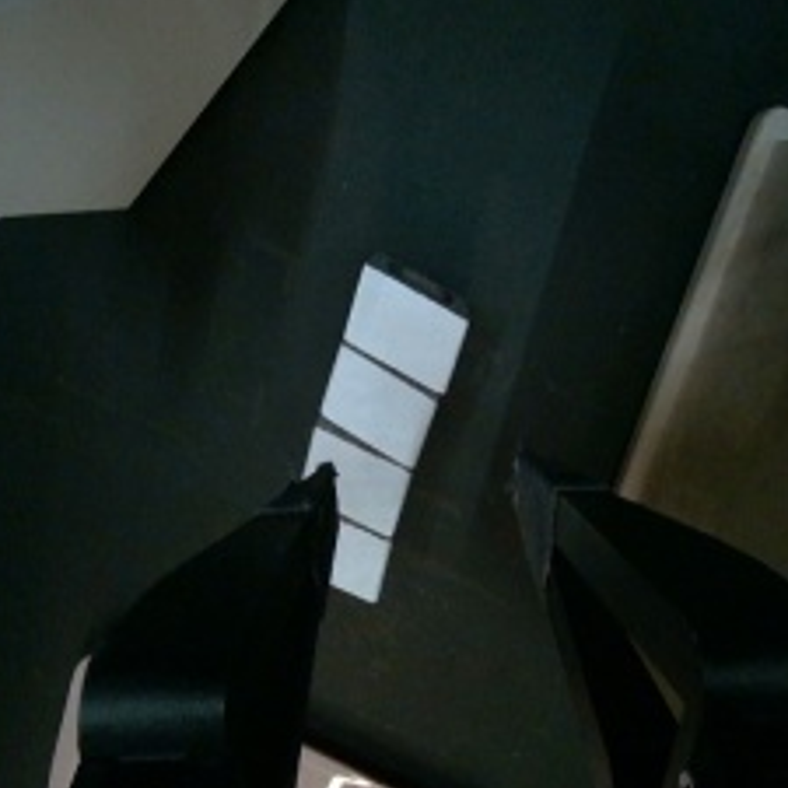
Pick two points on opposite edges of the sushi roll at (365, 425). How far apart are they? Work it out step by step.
Real size: about 3.5 cm
Edge pixels: (325, 412), (421, 444)
Apparent size = sqrt((421 - 325)^2 + (444 - 412)^2) = 101 px
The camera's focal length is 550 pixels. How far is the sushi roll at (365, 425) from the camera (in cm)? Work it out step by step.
Depth = focal length * real size / apparent size = 550 * 3.5 / 101 = 19.1 cm
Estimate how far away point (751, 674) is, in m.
0.071
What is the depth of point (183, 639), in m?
0.077
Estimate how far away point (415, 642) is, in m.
0.257
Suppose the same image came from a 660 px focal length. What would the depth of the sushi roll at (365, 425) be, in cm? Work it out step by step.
Depth = focal length * real size / apparent size = 660 * 3.5 / 101 = 22.9 cm
